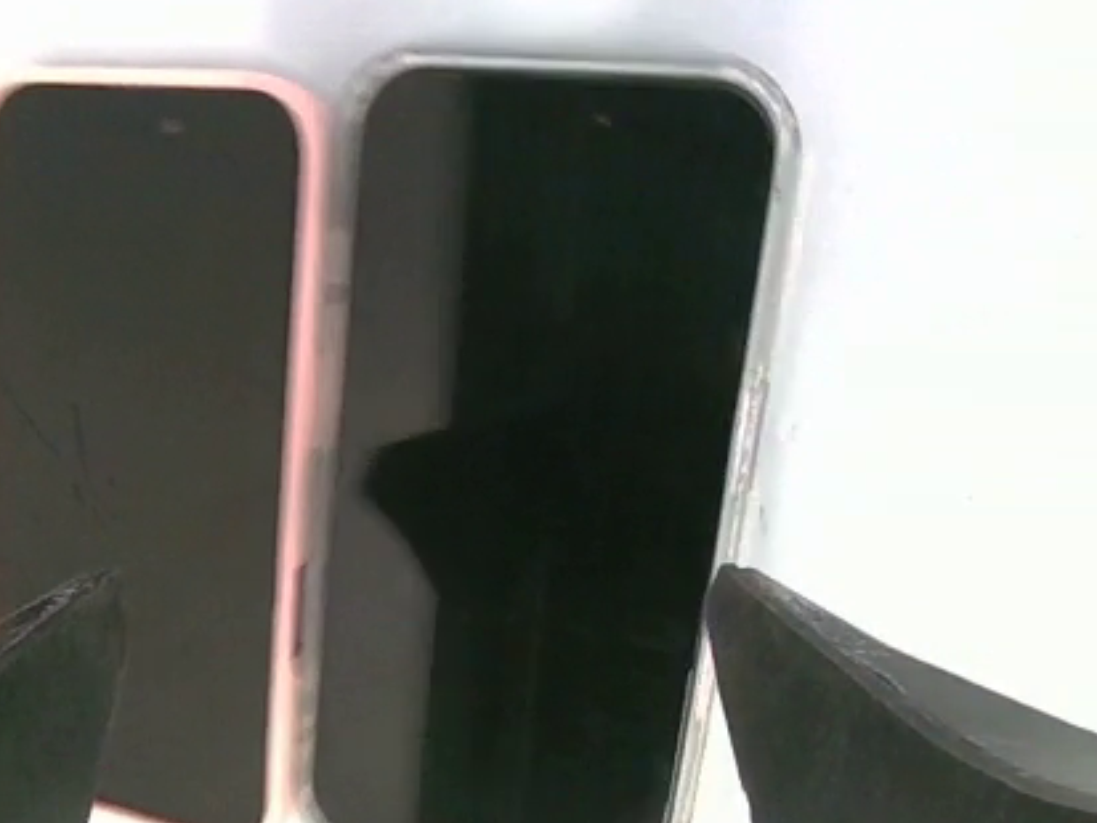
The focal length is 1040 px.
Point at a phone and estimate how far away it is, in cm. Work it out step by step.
Position in the image: (150, 192)
Endpoints: (139, 814), (155, 74)
Apparent span = sqrt((155 - 139)**2 + (814 - 74)**2) = 740 px
True span ~ 14.5 cm
Depth = focal length * true span / apparent span = 1040 * 14.5 / 740 = 20.4 cm
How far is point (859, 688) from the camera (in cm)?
10.4
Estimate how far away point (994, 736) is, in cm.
9.1
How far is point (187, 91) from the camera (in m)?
0.183
